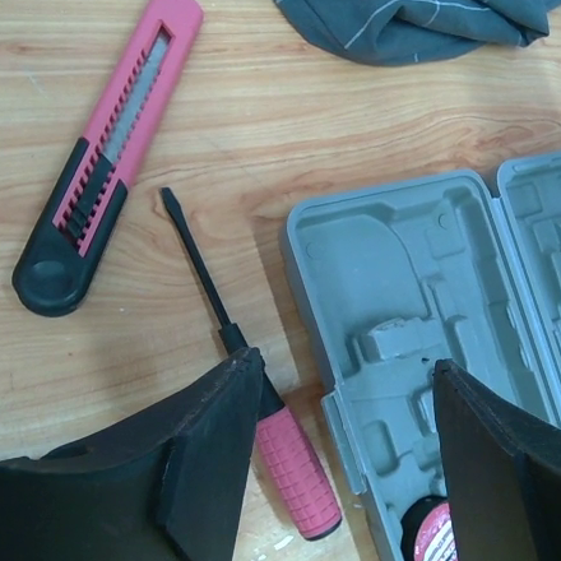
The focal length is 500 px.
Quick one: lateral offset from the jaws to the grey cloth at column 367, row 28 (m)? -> Roughly 0.006 metres right.
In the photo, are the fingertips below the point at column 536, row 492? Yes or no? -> No.
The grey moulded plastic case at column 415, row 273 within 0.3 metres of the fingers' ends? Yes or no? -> Yes.
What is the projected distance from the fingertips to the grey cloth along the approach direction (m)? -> Approximately 0.185 metres.
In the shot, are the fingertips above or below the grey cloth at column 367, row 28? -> The fingertips appear below the grey cloth at column 367, row 28 in the shot.
